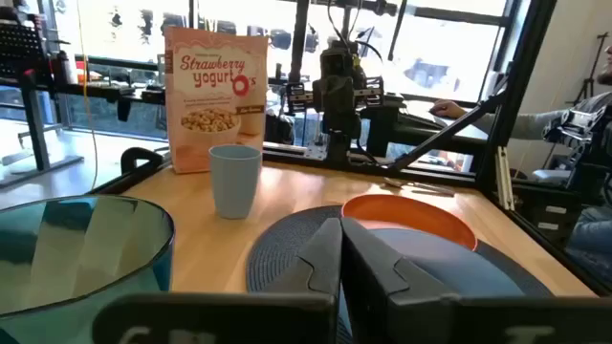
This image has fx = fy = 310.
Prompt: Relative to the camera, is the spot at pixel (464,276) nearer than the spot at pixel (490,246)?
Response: yes

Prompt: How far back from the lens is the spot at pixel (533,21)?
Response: approx. 616 mm

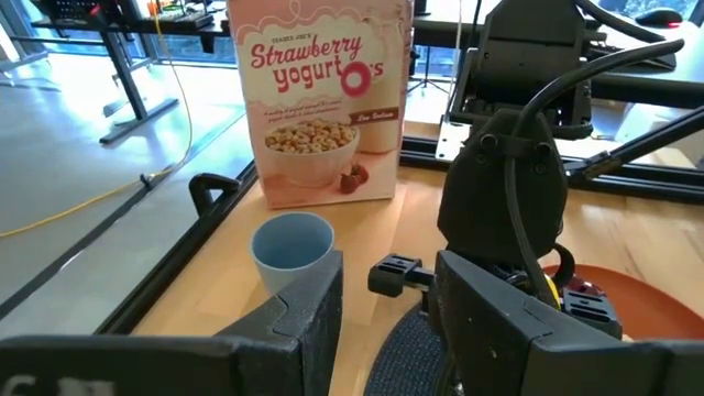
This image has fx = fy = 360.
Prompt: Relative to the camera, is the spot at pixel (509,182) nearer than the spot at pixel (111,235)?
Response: yes

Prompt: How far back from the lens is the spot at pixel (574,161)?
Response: approx. 561 mm

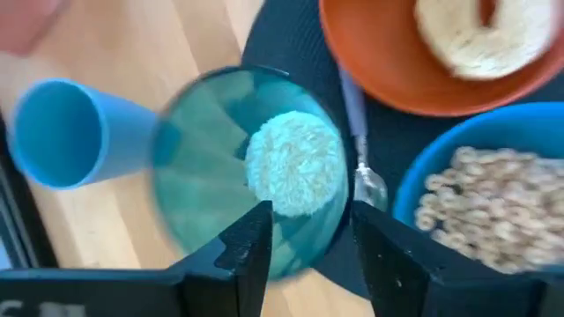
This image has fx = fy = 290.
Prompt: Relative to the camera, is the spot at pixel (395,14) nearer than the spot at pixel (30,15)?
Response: yes

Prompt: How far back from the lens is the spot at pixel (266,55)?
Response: approx. 270 mm

